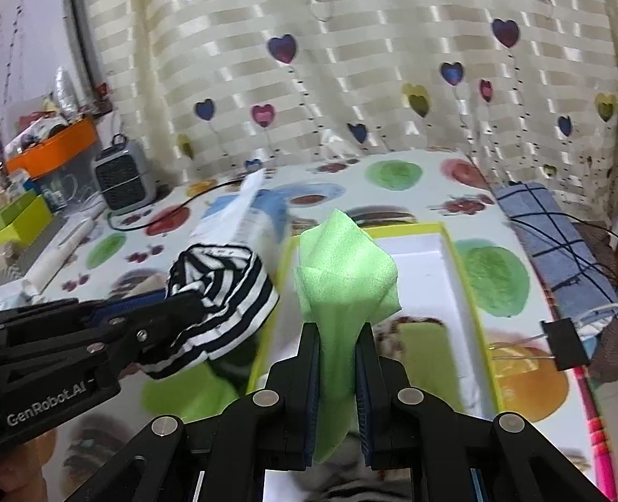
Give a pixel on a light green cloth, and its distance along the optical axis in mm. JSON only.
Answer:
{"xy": [346, 266], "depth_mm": 118}

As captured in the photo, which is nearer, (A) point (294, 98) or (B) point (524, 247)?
(B) point (524, 247)

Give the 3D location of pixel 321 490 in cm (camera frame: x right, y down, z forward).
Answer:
(0.4, 12.5, 13.9)

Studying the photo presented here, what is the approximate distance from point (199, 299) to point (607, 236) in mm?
813

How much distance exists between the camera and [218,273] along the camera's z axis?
16.9cm

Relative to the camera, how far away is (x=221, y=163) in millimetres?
682

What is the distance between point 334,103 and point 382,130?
0.365 ft

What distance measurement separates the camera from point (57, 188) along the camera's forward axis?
671mm

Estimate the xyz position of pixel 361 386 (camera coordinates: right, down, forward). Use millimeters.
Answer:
(14, 37, 83)

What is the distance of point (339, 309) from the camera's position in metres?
0.110

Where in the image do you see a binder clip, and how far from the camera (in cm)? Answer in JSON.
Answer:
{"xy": [565, 341], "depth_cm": 19.4}

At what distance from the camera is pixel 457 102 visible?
1.764 ft

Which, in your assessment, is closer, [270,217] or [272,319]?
[272,319]

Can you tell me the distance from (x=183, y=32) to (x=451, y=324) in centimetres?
68.1

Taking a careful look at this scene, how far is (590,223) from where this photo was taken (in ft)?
1.805

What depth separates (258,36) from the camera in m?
0.553

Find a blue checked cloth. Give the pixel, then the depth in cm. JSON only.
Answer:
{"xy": [559, 234], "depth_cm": 50.9}

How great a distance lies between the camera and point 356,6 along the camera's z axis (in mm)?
477

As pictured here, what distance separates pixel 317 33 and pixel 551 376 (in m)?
0.624

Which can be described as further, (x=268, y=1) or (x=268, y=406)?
(x=268, y=1)
